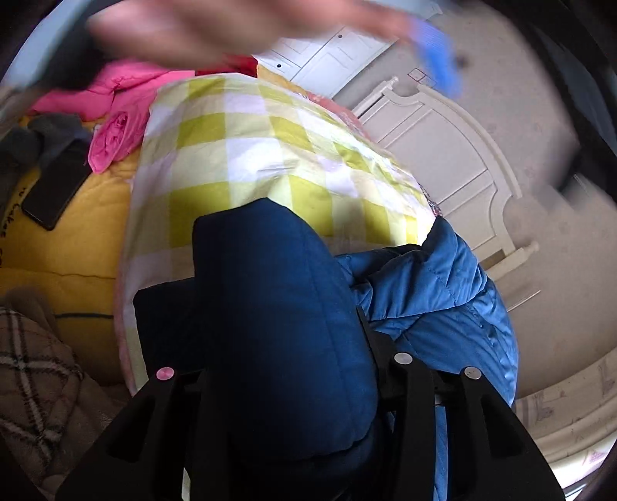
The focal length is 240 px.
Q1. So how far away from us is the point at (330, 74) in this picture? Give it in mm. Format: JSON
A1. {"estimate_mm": 1386}

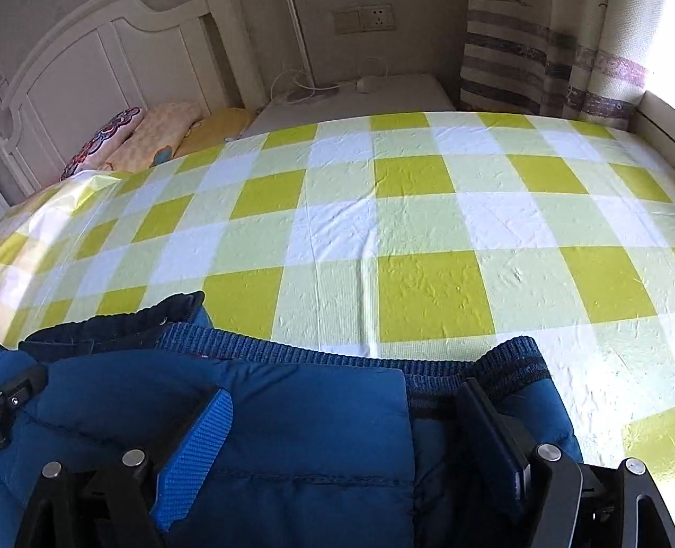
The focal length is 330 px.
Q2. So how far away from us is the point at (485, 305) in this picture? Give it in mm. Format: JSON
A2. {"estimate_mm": 154}

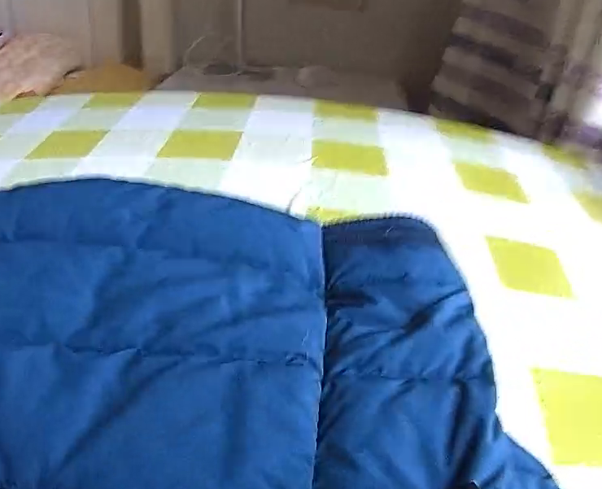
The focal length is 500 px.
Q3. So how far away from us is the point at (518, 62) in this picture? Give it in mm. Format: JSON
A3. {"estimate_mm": 718}

